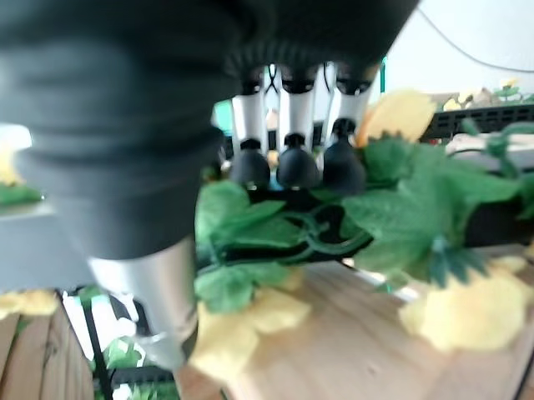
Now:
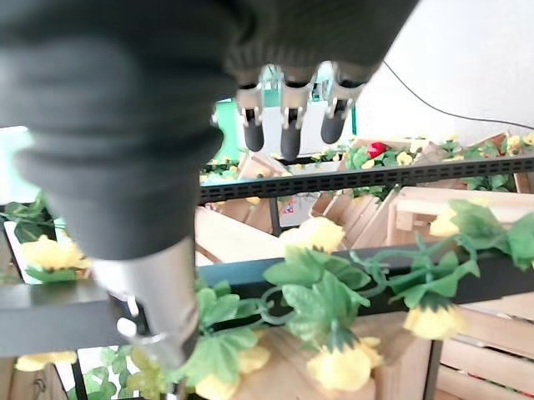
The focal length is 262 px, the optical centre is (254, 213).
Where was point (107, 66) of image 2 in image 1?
on the gripper
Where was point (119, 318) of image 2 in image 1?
on the gripper
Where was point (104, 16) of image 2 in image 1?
on the gripper
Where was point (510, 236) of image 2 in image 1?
out of view
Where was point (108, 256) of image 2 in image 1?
on the gripper
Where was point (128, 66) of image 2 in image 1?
on the gripper
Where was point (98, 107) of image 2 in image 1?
on the gripper
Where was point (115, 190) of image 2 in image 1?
on the gripper
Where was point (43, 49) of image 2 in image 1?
on the gripper
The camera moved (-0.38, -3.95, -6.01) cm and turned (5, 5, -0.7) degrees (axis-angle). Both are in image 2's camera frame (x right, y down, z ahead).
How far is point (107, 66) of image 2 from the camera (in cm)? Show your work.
Same point in image 1: it moves with the camera, so can't triangulate
Estimated depth: about 3.9 cm
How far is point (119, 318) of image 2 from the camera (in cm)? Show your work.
Same point in image 1: it moves with the camera, so can't triangulate
Estimated depth: about 7.0 cm
